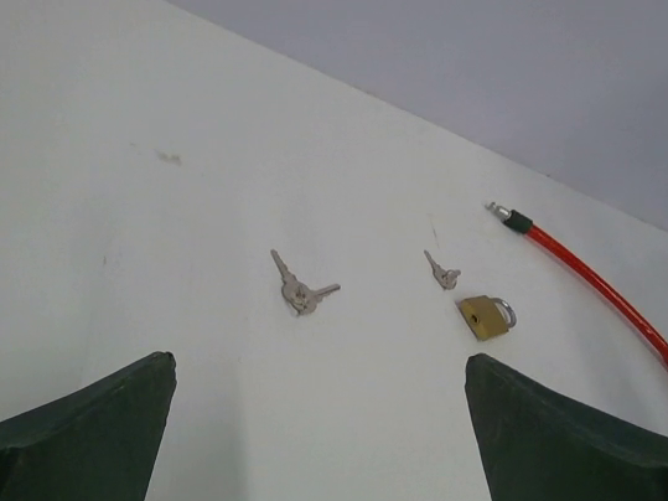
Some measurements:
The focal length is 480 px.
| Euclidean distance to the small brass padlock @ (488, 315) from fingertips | 27.7 centimetres |
